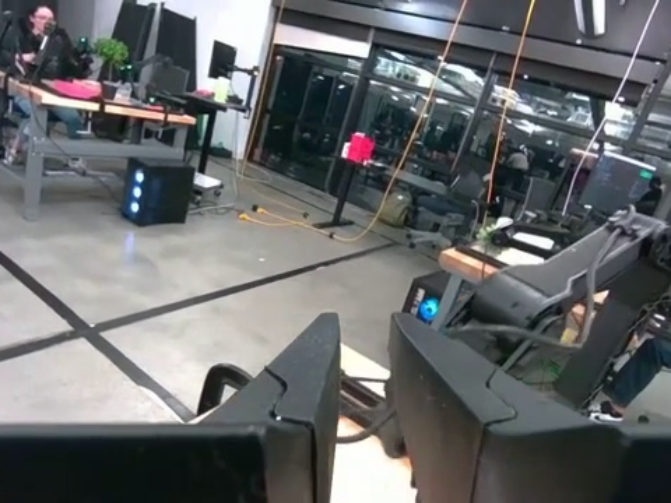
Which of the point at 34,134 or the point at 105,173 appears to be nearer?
the point at 34,134

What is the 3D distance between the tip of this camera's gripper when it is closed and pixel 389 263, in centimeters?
429.7

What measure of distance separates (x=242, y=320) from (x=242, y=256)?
96.5 cm

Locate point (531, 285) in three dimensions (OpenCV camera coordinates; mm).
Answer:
(181, 32, 418)

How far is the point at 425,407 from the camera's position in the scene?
0.260 feet

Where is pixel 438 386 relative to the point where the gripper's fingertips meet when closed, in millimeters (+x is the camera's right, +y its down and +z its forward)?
(8, 2, -37)

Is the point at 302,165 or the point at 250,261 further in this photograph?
the point at 302,165

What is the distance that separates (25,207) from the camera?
3039mm

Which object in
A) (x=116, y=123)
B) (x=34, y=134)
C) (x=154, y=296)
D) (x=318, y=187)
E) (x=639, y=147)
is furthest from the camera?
(x=318, y=187)

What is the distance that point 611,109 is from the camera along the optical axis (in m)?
4.061

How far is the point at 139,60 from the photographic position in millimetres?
3639

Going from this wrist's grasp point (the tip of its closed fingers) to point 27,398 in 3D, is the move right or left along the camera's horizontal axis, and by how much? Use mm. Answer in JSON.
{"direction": "left", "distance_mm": 1170}

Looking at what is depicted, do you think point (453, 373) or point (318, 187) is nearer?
point (453, 373)

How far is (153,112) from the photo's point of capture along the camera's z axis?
3.432 metres

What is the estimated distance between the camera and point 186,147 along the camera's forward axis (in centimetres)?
389.5

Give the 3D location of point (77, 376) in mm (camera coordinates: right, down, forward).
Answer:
(-1072, 520, 1847)

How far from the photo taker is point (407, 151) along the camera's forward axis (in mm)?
5040

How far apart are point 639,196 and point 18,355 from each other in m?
3.488

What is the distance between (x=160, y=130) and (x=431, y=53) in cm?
294.6

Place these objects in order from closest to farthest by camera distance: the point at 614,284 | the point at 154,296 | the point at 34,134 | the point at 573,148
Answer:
the point at 614,284
the point at 154,296
the point at 34,134
the point at 573,148

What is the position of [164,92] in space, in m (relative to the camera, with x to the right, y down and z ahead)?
(-1.372, -1.269, 3.598)

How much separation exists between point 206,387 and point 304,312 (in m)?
2.254

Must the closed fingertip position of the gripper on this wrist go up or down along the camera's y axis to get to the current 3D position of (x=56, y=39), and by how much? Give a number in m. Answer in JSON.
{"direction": "up", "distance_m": 1.490}

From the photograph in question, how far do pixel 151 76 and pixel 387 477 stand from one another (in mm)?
3645

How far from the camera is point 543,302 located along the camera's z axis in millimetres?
398

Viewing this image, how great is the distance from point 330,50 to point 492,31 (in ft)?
6.022

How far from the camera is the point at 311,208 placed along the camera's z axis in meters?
5.330
